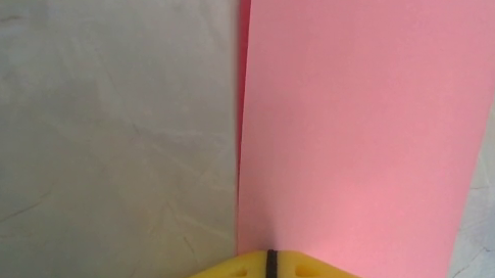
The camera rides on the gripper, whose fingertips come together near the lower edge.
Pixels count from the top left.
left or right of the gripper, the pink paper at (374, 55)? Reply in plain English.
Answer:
With respect to the fingers, the pink paper at (374, 55) is located on the right.
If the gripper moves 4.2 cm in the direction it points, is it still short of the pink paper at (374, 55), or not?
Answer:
no
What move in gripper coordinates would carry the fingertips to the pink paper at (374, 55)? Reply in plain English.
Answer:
The fingertips will meet the pink paper at (374, 55) after a gripper-frame move of 2.3 cm right, 4.6 cm up and 1.9 cm forward.
